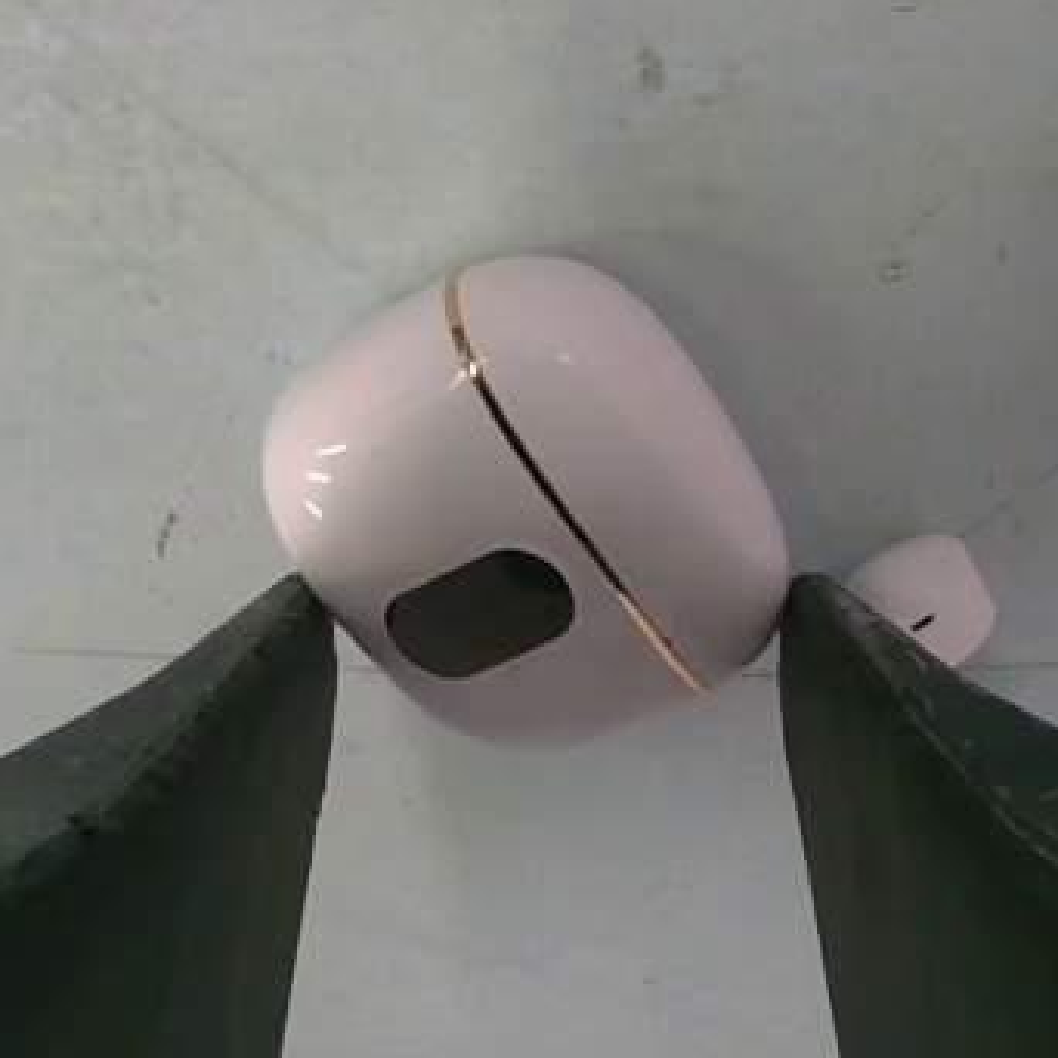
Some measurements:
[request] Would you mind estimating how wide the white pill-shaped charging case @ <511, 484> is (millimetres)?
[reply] Around 44mm
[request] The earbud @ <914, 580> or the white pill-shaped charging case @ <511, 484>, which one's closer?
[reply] The white pill-shaped charging case
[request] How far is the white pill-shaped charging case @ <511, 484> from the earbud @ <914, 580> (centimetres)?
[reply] Around 5.3cm
